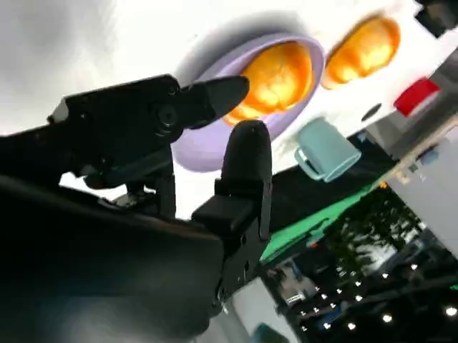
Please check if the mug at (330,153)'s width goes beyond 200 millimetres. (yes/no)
No

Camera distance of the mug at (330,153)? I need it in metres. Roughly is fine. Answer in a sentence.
Looking through the camera, the mug at (330,153) is about 0.47 metres away.

